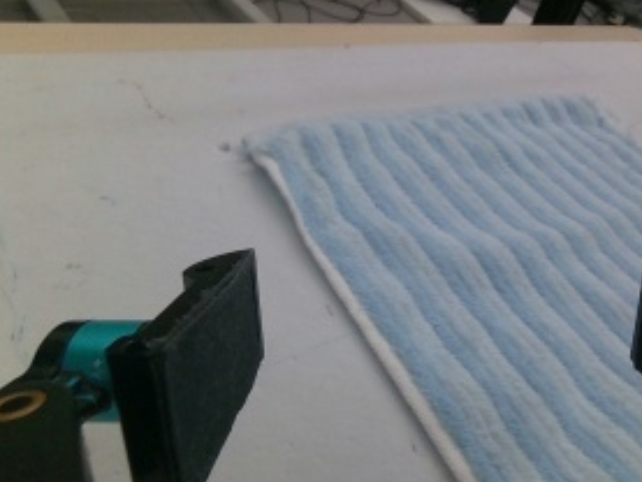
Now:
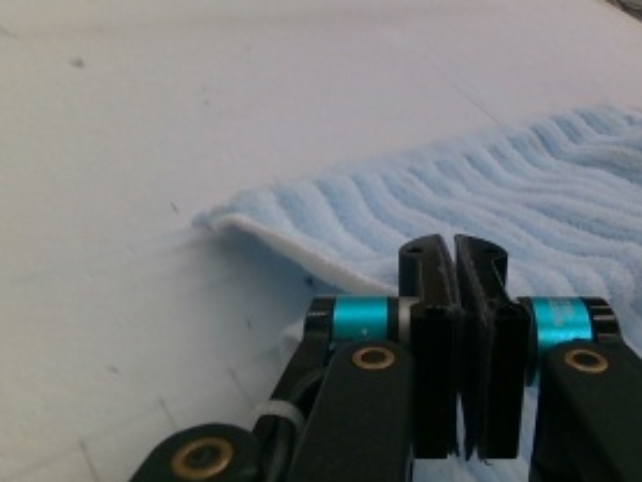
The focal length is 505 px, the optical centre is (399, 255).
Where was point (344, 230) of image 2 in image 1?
[492, 339]
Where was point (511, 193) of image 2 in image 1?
out of view
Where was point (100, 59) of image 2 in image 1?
[245, 142]
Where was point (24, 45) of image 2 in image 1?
[178, 129]
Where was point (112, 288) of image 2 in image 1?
[282, 403]
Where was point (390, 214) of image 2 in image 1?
[533, 320]
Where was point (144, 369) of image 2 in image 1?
out of view
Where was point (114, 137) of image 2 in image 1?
[266, 230]
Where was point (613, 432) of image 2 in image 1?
on the gripper
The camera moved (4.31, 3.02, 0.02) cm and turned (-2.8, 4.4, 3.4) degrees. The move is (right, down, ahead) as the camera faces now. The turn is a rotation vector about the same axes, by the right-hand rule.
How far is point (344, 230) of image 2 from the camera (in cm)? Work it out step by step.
Same point in image 1: (492, 339)
Lens distortion: small
With the camera's turn undone = (492, 339) rotated by (2.8, -4.4, -3.4) degrees = (456, 309)
Shift in x = 456 - 344 = 112 px
Pixels from centre = 456 - 399 = 57 px
Depth = (focal length * move right - pixels from centre * move ahead) / shift = (505 * 4.31 - 57 * 0.02) / 112 = (2176.55 - 1.14) / 112 = 2175.41 / 112 = 19.4 cm
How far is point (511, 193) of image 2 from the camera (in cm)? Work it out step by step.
Same point in image 1: out of view, so can't triangulate
Depth by eye: about 23.0 cm
